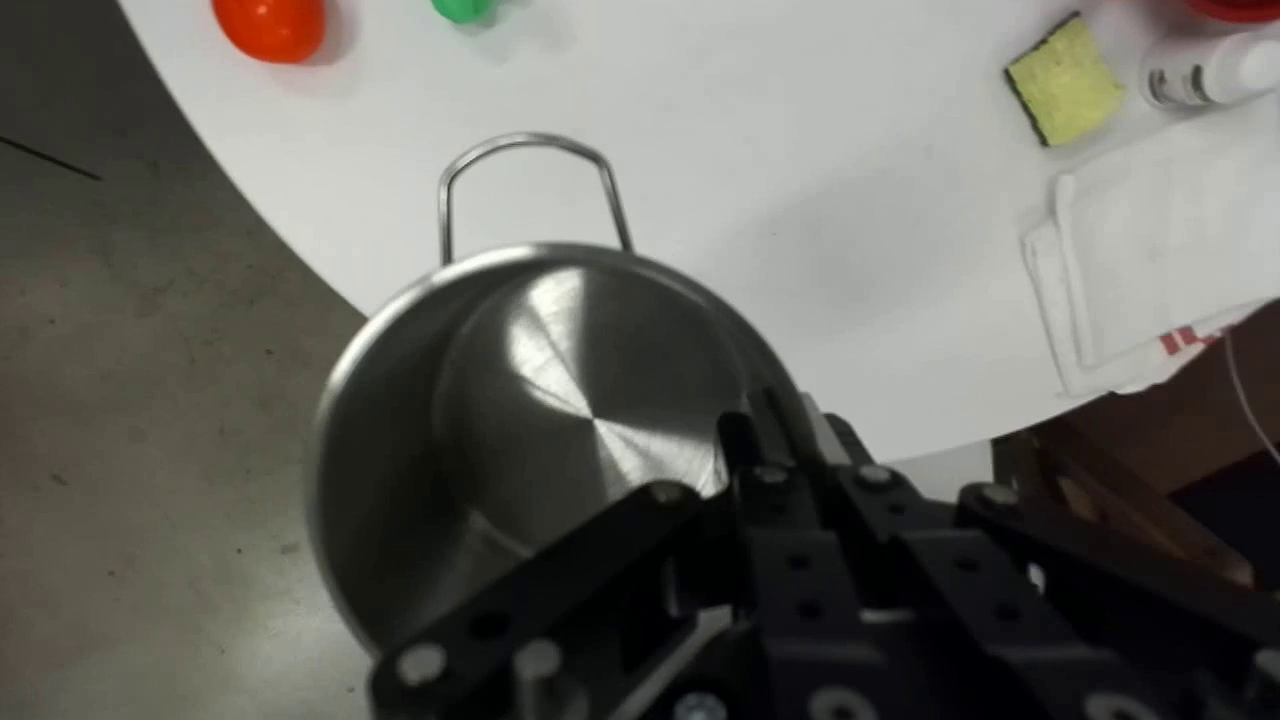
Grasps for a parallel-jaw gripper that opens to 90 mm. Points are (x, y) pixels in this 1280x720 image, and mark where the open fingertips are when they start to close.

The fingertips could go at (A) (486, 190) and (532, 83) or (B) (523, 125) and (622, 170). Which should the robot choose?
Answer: A

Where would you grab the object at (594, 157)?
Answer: [[472, 143], [626, 156]]

